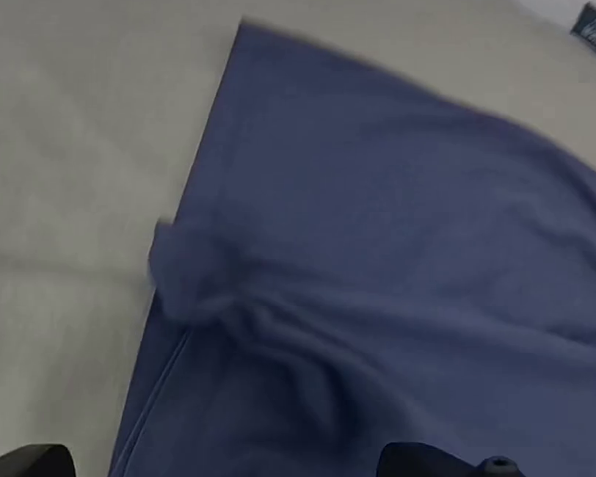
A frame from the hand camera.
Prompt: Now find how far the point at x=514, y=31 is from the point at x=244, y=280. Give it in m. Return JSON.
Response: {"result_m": 0.708}

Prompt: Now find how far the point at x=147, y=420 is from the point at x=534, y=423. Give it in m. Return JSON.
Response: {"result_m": 0.202}

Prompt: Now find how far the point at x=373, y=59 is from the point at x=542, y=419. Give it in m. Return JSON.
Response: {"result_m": 0.314}

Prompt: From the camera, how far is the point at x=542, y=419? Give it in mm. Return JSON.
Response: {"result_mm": 200}

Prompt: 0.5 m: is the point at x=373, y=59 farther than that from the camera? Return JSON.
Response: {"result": false}

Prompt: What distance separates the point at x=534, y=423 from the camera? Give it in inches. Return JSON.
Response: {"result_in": 7.7}

